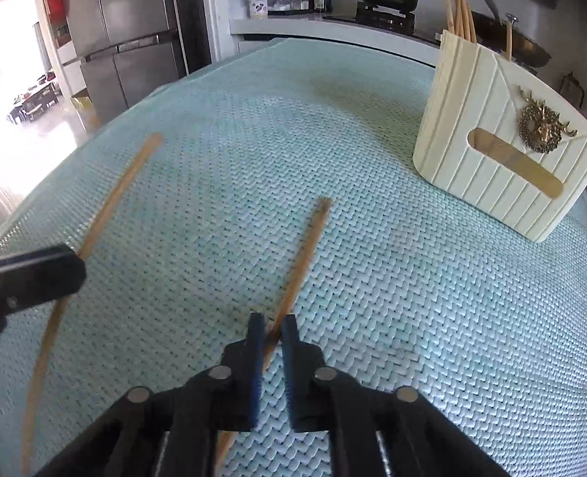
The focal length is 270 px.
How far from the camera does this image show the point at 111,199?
0.18 m

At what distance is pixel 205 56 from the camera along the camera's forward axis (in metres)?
0.61

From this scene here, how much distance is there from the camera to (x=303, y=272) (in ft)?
0.49

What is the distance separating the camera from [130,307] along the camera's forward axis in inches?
5.14

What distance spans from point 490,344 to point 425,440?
11.5 centimetres

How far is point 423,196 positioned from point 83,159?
351mm

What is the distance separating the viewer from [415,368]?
115 mm

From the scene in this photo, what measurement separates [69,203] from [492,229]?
378mm

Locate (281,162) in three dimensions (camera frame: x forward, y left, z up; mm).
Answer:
(209, 9, 62)

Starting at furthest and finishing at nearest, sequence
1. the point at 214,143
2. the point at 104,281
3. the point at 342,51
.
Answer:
the point at 342,51 → the point at 214,143 → the point at 104,281

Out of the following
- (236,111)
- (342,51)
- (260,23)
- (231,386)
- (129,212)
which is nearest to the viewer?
(231,386)

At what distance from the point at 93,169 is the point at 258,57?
37.3 centimetres

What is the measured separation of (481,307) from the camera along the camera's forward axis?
0.14 m

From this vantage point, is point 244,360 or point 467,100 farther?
point 467,100

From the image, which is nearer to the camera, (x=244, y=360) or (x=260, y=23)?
(x=244, y=360)

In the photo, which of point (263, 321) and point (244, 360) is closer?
point (244, 360)

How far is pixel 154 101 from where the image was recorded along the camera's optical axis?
301 mm

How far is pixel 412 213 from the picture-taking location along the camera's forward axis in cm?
17.9

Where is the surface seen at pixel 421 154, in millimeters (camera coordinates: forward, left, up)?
(191, -105, 69)

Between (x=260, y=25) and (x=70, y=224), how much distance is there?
2.277 ft

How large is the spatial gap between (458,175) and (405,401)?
0.542 feet

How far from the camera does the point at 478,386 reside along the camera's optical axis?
105 mm

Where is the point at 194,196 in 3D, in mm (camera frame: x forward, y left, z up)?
(186, 73, 32)
